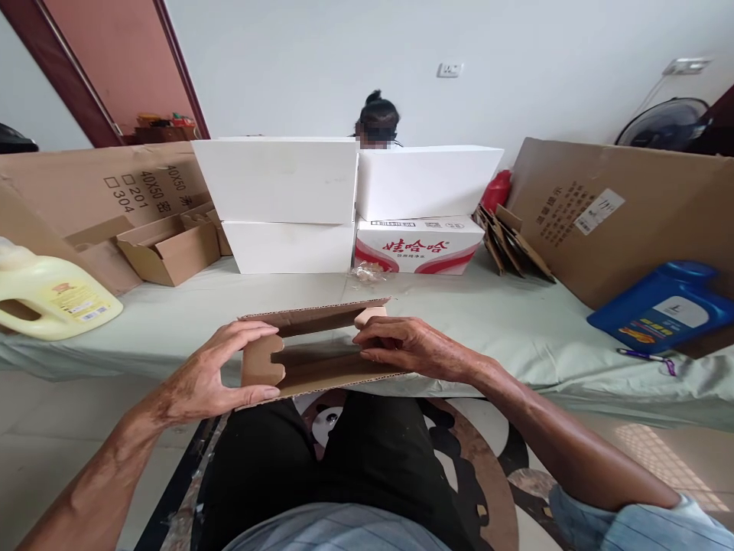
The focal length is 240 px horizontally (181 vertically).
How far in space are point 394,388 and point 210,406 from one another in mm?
396

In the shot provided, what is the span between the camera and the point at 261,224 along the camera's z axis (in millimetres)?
603

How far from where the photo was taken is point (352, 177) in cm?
52.4

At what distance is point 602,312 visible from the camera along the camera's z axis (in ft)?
2.16

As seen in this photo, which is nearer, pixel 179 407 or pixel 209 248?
pixel 179 407

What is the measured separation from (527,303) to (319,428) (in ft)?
2.63

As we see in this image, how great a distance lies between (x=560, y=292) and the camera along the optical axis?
2.516 feet

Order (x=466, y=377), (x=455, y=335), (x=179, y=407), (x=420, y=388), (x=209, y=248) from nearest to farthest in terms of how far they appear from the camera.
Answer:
(x=179, y=407), (x=466, y=377), (x=420, y=388), (x=455, y=335), (x=209, y=248)

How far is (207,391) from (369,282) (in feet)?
1.75

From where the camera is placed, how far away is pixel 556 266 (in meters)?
0.84

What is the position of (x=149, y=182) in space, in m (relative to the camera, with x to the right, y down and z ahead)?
(-0.599, -0.342, 0.584)

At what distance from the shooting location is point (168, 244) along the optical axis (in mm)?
540

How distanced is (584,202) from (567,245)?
15.5 centimetres

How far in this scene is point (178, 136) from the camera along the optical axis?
144.98 inches

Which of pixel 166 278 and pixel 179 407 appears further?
pixel 166 278

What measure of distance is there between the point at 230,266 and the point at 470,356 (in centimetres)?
74.4

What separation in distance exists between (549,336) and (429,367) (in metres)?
0.49

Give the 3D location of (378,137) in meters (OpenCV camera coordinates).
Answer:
(0.043, -0.850, 1.151)

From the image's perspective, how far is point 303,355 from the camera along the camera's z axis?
45.7 cm

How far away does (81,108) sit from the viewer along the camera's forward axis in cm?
126.3

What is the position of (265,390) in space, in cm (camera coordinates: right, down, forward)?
(-10.7, 15.9, 23.7)

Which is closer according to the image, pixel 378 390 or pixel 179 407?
pixel 179 407

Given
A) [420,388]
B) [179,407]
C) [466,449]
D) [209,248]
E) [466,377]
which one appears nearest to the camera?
[179,407]
